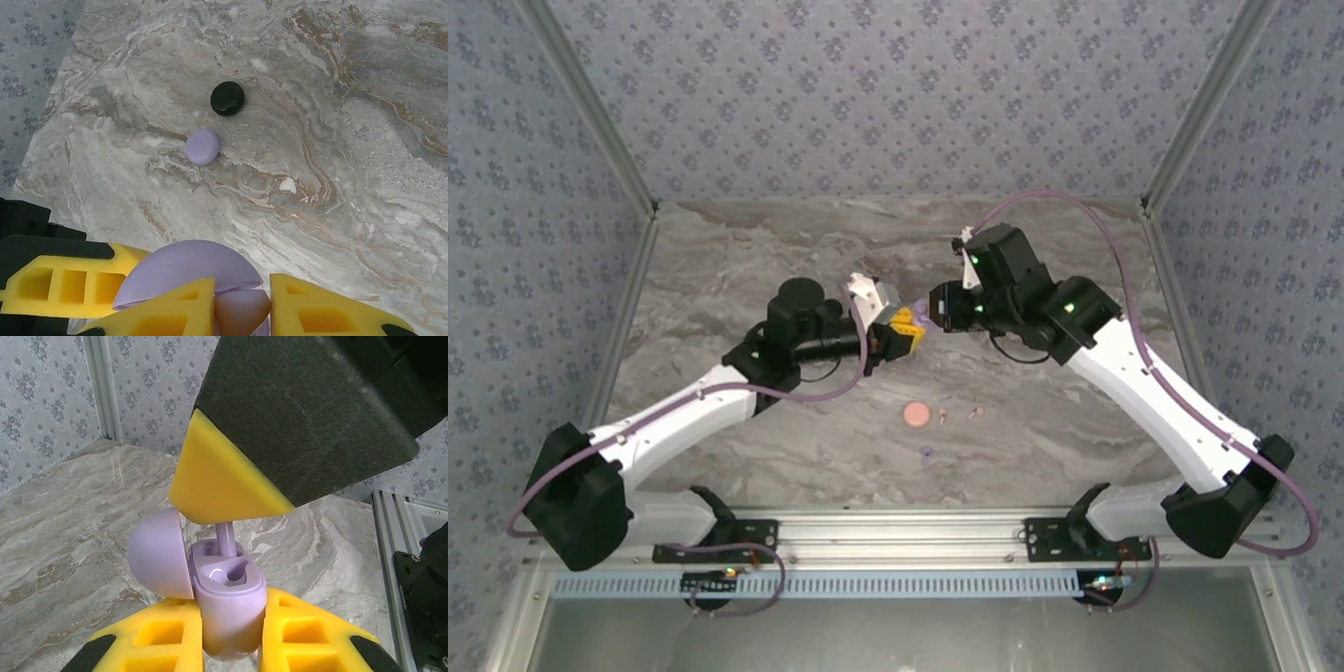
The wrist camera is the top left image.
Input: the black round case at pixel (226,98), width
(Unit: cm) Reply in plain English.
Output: For the black round case at pixel (226,98), the width is 4.8 cm.
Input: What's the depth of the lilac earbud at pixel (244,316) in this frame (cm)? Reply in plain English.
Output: The z-distance from the camera to the lilac earbud at pixel (244,316) is 8.3 cm.
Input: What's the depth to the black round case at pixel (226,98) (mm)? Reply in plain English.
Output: The camera sees the black round case at pixel (226,98) at a depth of 432 mm.
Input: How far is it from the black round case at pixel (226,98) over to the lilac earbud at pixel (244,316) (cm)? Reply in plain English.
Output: Taking depth into account, the black round case at pixel (226,98) and the lilac earbud at pixel (244,316) are 37.5 cm apart.
